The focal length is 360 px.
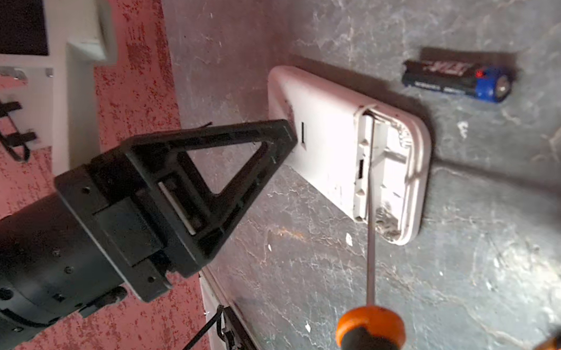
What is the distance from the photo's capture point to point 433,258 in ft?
0.47

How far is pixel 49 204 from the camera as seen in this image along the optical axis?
8.18 inches

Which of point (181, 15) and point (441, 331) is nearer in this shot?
point (441, 331)

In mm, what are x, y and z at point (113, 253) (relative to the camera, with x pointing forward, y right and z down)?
(178, -70, 33)

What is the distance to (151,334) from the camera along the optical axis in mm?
740

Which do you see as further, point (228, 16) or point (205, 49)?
point (205, 49)

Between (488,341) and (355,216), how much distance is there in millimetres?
77

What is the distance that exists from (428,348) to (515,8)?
13.6cm

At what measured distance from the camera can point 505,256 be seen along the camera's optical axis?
109 millimetres

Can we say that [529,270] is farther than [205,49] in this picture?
No

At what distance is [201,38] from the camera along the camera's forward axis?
41.7 centimetres

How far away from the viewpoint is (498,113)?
105mm

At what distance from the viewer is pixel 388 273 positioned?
17.5 cm

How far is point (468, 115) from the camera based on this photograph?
11.6 cm

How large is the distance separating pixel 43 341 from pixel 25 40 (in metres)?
0.63

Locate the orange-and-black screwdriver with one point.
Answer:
[371, 346]

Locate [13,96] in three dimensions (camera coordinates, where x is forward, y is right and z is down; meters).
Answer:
(0.210, -0.123, -0.034)

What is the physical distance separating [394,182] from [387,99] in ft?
0.12
